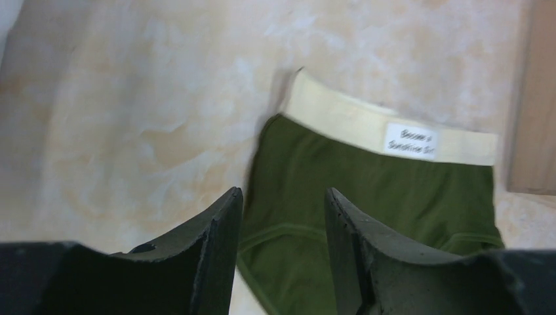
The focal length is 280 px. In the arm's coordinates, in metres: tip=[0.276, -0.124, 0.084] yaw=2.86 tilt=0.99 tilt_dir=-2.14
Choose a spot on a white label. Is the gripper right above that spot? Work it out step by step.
White label: pixel (410, 141)
Spot straight below the gripper: (244, 188)
Offset right in the image ≈ 0.169 m
Offset up in the image ≈ 0.044 m
Image right, in the arm's axes = (cos(yaw), sin(yaw)) = (cos(2.86), sin(2.86)) = (-0.961, 0.278)
Image up, in the arm's axes = (-sin(yaw), cos(yaw)) = (-0.278, -0.961)
Move = offset right × image right + offset up × image up = 0.169 × (-0.961, 0.278) + 0.044 × (-0.278, -0.961) = (-0.175, 0.005) m
New position = tip + move = (0.276, -0.124) + (-0.175, 0.005) = (0.101, -0.119) m
Distance to move = √((-0.175)² + 0.005²) = 0.175 m
Lined up (within 0.02 m)? 0.175 ≥ 0.02, so no
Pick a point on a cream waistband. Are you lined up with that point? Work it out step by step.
Cream waistband: pixel (364, 125)
Spot straight below the gripper: (244, 188)
Offset right in the image ≈ 0.112 m
Offset up in the image ≈ 0.056 m
Image right, in the arm's axes = (cos(yaw), sin(yaw)) = (cos(2.86), sin(2.86)) = (-0.961, 0.278)
Image up, in the arm's axes = (-sin(yaw), cos(yaw)) = (-0.278, -0.961)
Move = offset right × image right + offset up × image up = 0.112 × (-0.961, 0.278) + 0.056 × (-0.278, -0.961) = (-0.123, -0.023) m
New position = tip + move = (0.276, -0.124) + (-0.123, -0.023) = (0.153, -0.147) m
Distance to move = √((-0.123)² + (-0.023)²) = 0.125 m
Lined up (within 0.02 m)? 0.125 ≥ 0.02, so no
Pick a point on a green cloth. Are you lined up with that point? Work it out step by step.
Green cloth: pixel (427, 197)
Spot straight below the gripper: (244, 188)
Offset right in the image ≈ 0.192 m
Offset up in the image ≈ -0.013 m
Image right, in the arm's axes = (cos(yaw), sin(yaw)) = (cos(2.86), sin(2.86)) = (-0.961, 0.278)
Image up, in the arm's axes = (-sin(yaw), cos(yaw)) = (-0.278, -0.961)
Move = offset right × image right + offset up × image up = 0.192 × (-0.961, 0.278) + (-0.013) × (-0.278, -0.961) = (-0.181, 0.066) m
New position = tip + move = (0.276, -0.124) + (-0.181, 0.066) = (0.095, -0.058) m
Distance to move = √((-0.181)² + 0.066²) = 0.193 m
Lined up (within 0.02 m)? 0.193 ≥ 0.02, so no
